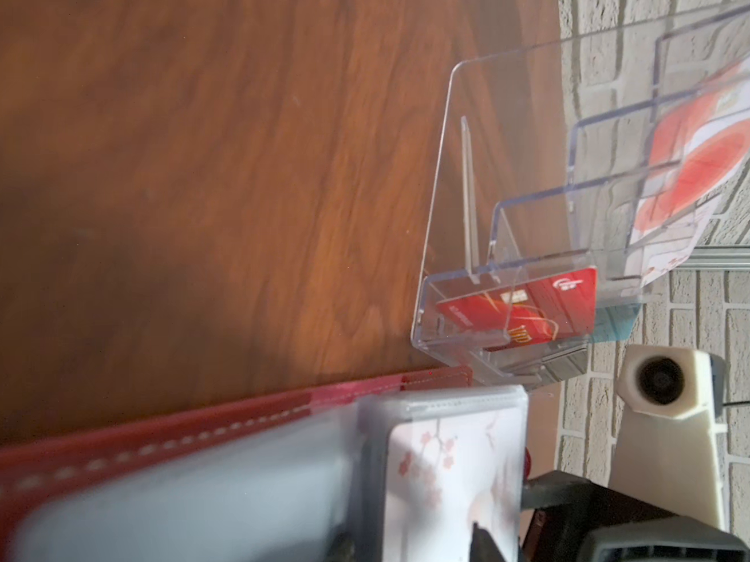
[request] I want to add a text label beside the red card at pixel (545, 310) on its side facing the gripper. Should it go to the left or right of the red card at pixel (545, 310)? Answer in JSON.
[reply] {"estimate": "left"}
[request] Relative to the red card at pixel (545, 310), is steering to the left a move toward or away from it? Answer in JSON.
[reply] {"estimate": "away from"}
